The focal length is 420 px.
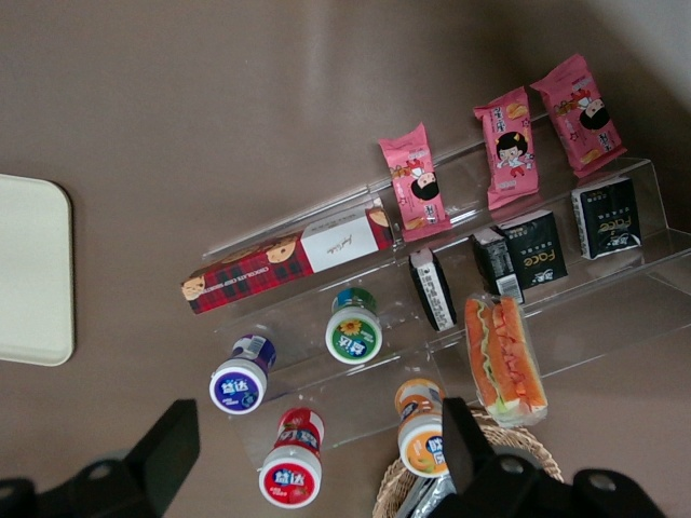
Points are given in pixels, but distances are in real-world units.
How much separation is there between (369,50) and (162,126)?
0.275m

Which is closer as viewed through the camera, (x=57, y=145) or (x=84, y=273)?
(x=57, y=145)

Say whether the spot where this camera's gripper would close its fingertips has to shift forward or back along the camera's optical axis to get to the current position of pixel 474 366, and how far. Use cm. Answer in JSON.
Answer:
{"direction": "forward", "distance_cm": 19.9}

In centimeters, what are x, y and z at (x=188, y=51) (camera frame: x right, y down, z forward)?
(-19.7, -25.4, 50.2)

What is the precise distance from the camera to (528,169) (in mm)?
460

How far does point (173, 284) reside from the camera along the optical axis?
57.2 cm

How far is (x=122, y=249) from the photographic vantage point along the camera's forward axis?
562 millimetres

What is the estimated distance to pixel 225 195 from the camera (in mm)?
542

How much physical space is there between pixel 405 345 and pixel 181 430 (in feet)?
1.430

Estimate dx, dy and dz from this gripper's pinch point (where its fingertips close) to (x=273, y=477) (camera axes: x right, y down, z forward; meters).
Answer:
(-0.059, 0.142, 0.214)

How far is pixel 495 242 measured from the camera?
1.316ft

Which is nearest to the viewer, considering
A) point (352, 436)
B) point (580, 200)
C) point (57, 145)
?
point (580, 200)

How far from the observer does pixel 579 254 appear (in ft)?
1.504

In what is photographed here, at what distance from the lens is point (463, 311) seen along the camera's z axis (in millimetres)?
448

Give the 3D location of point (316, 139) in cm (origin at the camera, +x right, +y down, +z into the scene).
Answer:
(-4.2, -15.1, 52.2)

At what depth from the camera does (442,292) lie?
41.4 cm

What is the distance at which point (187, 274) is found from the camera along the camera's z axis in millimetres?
568

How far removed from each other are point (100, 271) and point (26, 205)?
0.126 m

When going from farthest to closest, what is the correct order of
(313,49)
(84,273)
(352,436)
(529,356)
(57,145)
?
1. (84,273)
2. (57,145)
3. (313,49)
4. (352,436)
5. (529,356)

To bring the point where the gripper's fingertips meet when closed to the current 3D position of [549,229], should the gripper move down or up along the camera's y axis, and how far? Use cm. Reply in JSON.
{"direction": "up", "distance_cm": 8.4}

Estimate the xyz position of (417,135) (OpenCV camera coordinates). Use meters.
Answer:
(0.075, -0.139, 0.465)

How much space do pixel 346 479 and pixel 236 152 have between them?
507 millimetres

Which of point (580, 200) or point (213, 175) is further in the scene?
point (213, 175)

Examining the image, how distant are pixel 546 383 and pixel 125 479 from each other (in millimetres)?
610

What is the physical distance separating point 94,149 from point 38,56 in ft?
0.404

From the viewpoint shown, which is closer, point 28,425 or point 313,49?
point 313,49

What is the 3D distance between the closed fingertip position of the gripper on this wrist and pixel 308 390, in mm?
323
